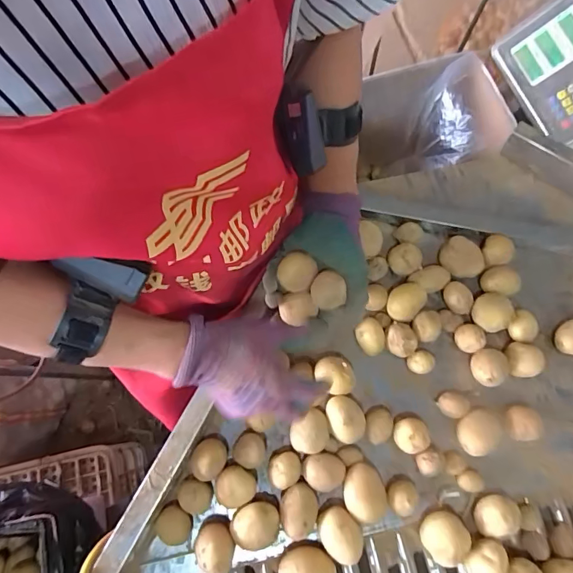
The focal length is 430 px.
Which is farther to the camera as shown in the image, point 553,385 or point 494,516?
point 553,385

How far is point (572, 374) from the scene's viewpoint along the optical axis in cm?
55.7

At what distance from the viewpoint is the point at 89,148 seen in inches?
8.30

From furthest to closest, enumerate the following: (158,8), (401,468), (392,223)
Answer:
(392,223)
(401,468)
(158,8)

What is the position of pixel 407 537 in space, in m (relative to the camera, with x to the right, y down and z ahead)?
(0.136, 0.282, 0.492)

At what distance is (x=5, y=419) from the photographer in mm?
926

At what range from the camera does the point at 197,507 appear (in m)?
0.47

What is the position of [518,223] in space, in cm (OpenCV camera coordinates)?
(33.2, -9.0, 62.6)

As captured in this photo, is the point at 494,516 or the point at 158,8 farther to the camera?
the point at 494,516

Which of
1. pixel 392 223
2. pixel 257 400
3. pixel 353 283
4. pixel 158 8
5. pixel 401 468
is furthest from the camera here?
pixel 392 223

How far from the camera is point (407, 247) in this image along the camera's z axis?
0.56 meters

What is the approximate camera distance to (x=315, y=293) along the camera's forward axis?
0.46m

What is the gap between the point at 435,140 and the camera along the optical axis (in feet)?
2.63

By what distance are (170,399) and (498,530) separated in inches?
15.67

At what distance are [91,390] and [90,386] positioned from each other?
1.2 centimetres

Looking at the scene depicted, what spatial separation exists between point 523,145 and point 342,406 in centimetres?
46.0

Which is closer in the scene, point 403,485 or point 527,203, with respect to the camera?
point 403,485

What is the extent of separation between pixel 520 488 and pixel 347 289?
0.32 meters

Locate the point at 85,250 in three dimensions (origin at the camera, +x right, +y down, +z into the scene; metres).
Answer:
(-0.125, -0.022, 0.267)

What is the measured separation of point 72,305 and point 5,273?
5.1 centimetres

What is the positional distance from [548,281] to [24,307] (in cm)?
63.1

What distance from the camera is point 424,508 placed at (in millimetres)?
493

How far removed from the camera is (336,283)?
45.4 centimetres
